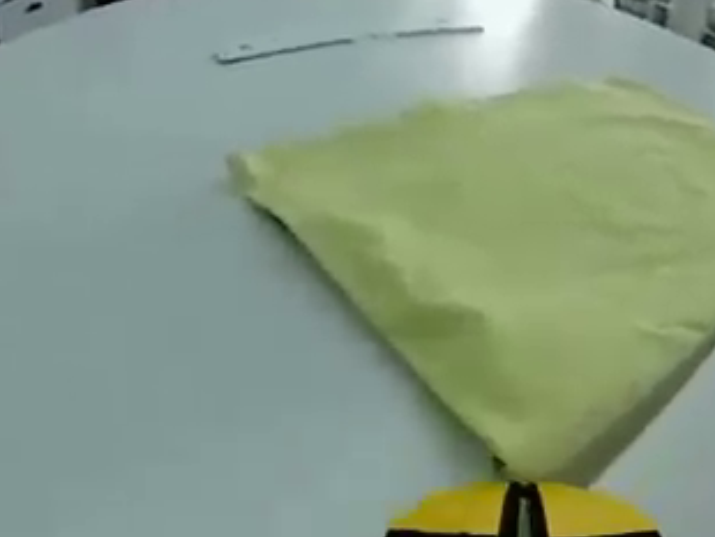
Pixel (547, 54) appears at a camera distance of 43.9 cm.
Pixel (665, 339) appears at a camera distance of 15.9 cm.
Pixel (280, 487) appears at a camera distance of 13.1 cm.
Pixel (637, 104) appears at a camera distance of 33.4 cm.
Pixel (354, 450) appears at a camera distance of 13.9 cm.
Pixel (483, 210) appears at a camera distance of 21.9 cm.
